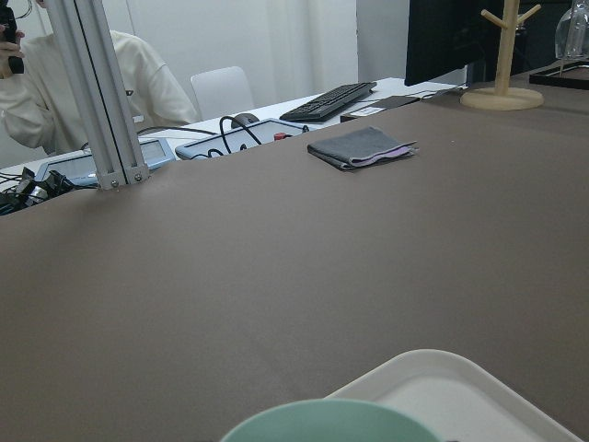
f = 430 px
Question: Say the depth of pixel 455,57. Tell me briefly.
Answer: Around 40.3 in.

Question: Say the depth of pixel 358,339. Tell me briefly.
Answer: Around 11.8 in.

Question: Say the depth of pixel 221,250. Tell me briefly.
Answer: Around 16.9 in.

